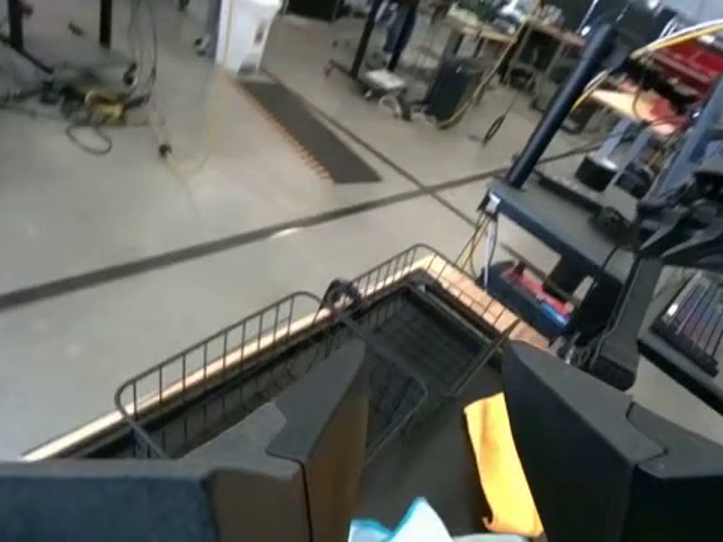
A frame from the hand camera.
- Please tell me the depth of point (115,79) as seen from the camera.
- ~304.2 centimeters
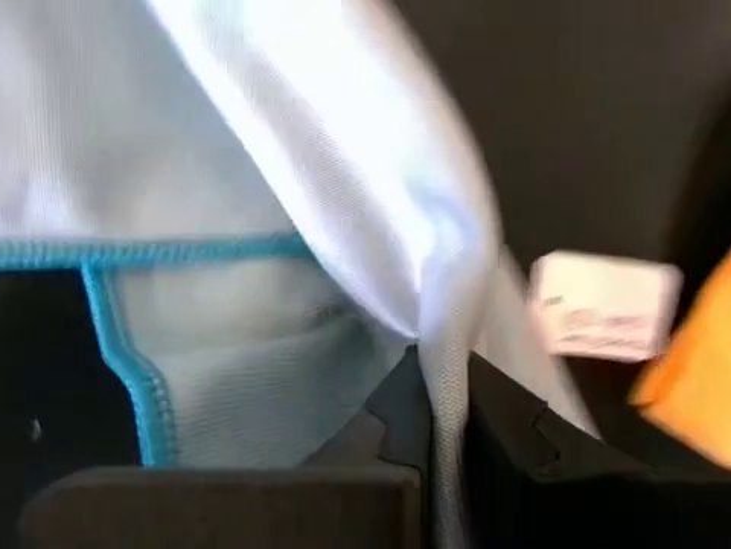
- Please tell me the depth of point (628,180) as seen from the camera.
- ~18.6 centimeters
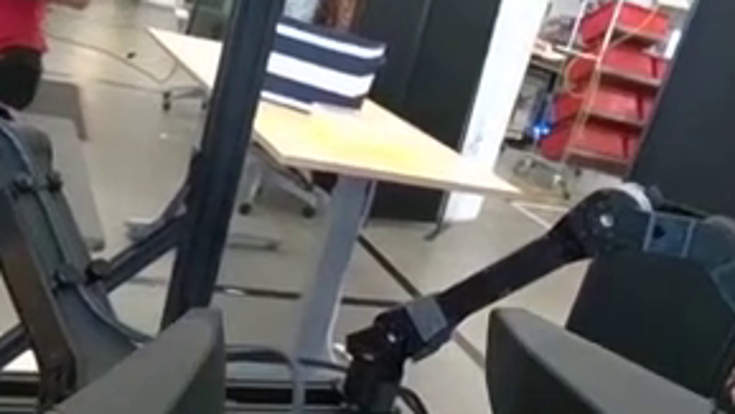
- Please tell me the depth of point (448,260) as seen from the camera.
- ~447.9 centimeters
